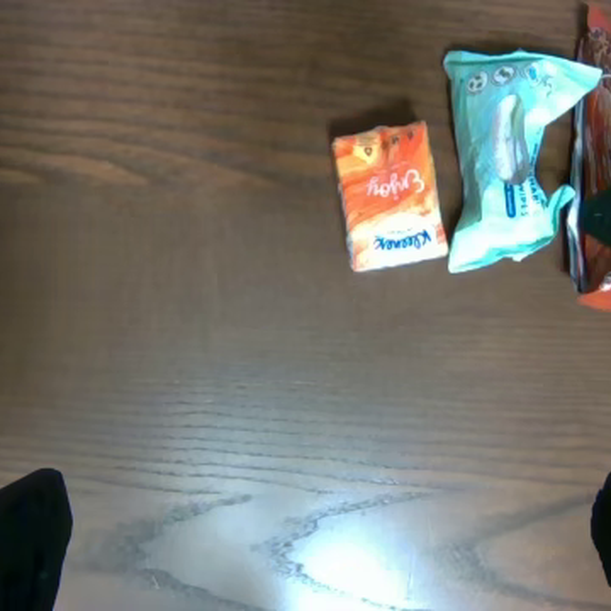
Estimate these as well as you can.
**Question:** What lateral offset do the fingertips have to make up to be aligned with the small orange packet at (x=381, y=155)? In inches, please.
**Answer:** right by 1.1

**Question:** What lateral offset do the fingertips have to make up to be aligned with the teal wrapper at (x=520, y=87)? In inches, please.
**Answer:** right by 3.9

**Question:** What's the approach-axis offset to the small orange packet at (x=381, y=155) from the fingertips? In inches, please. Leave out the unit.
**Answer:** 9.0

**Question:** Along the line the hand is pointing, how far ahead of the fingertips does the teal wrapper lie? In inches, please. Leave out the unit.
**Answer:** 9.2

